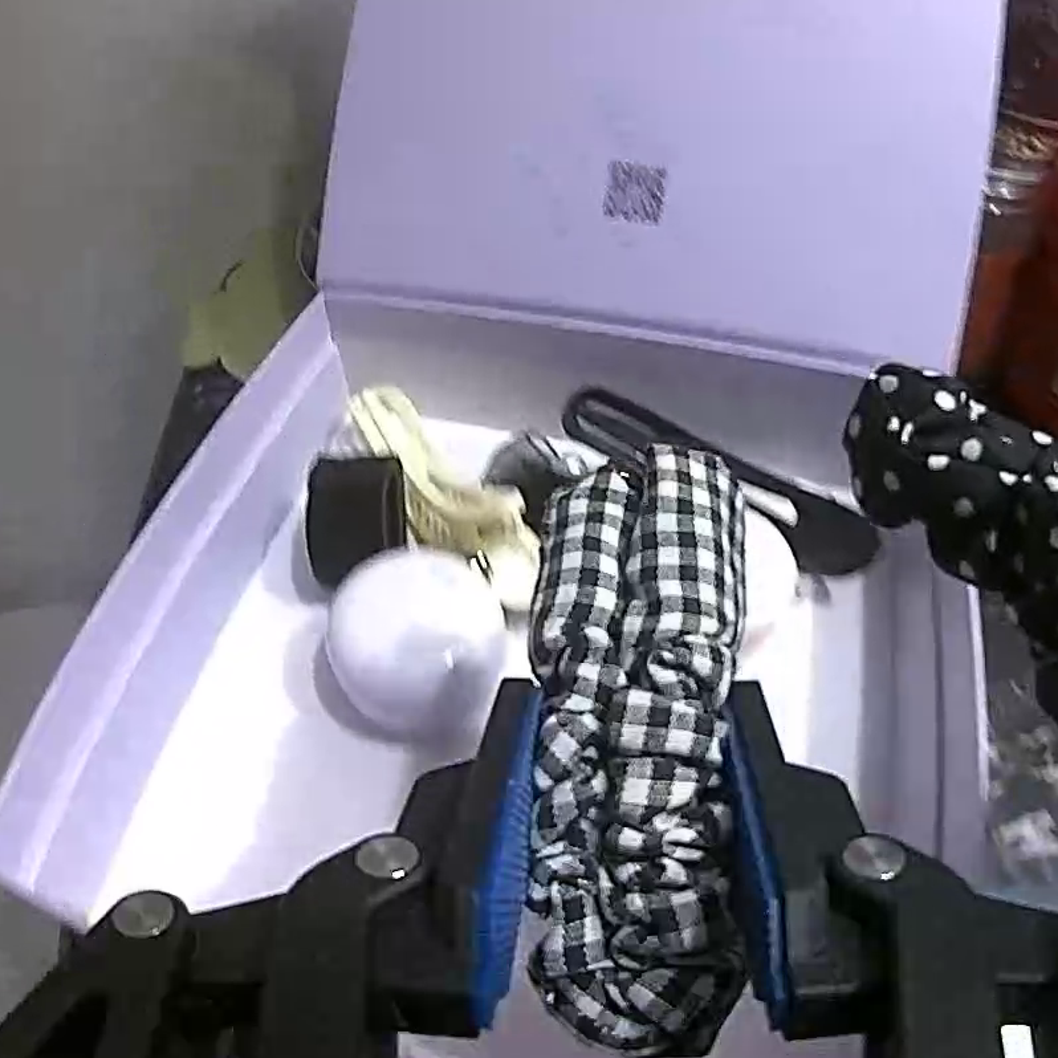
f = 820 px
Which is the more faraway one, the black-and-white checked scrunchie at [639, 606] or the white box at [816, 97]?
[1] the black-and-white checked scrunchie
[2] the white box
2
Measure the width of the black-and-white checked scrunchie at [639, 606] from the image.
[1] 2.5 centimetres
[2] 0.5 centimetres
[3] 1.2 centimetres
1
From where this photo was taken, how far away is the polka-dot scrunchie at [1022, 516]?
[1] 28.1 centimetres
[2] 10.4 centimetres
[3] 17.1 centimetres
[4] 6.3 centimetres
2
